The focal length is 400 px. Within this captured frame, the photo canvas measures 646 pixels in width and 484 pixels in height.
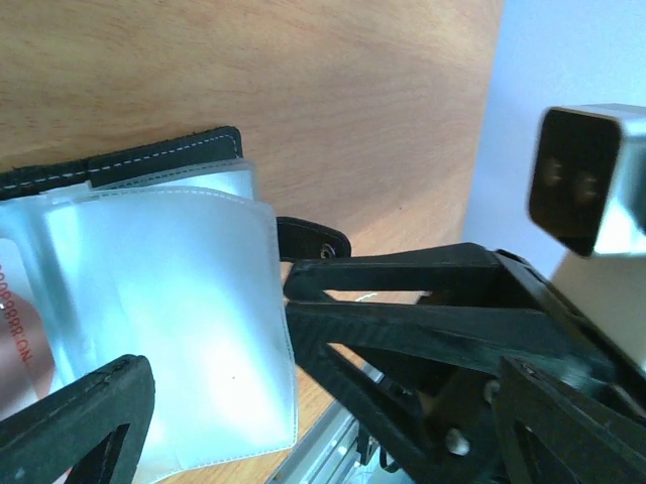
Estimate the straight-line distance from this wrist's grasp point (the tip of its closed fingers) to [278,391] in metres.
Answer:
0.037

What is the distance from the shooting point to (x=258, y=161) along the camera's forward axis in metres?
0.161

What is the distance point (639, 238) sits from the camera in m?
0.109

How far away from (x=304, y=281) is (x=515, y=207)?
1.847 feet

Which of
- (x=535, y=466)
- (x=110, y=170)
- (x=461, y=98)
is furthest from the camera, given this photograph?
(x=461, y=98)

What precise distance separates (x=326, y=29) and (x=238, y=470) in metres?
0.221

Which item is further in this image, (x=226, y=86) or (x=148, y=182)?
(x=226, y=86)

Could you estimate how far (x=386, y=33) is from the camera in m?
0.234

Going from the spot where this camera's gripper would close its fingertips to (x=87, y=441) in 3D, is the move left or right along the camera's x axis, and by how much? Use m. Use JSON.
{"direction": "left", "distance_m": 0.042}

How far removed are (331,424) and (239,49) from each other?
270 millimetres

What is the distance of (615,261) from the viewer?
129mm

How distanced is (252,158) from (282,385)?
0.086 meters

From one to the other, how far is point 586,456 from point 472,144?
0.532 m

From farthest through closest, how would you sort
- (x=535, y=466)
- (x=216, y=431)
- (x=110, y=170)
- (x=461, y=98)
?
(x=461, y=98), (x=216, y=431), (x=110, y=170), (x=535, y=466)

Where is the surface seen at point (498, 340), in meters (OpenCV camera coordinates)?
(0.048, 0.027, 0.105)

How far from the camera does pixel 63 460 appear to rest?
2.51 inches

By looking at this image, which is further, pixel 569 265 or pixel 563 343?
pixel 569 265

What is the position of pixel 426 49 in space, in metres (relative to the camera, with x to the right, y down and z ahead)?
(0.082, -0.145, 0.300)

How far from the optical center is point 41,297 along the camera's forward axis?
0.091 metres

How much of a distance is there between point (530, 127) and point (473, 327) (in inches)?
22.04

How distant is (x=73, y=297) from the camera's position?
0.098m

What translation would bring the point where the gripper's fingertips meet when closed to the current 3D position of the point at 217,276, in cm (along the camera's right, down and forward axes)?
(-3.0, -2.3, 1.9)

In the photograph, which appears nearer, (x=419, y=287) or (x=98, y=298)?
(x=98, y=298)

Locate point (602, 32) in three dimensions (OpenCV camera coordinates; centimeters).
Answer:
(36.3, -26.6, 50.4)

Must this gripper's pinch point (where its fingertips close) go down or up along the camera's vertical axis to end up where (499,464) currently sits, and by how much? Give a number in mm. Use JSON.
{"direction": "down", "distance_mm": 31}

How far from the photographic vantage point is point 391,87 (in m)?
0.258

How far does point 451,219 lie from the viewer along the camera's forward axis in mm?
529
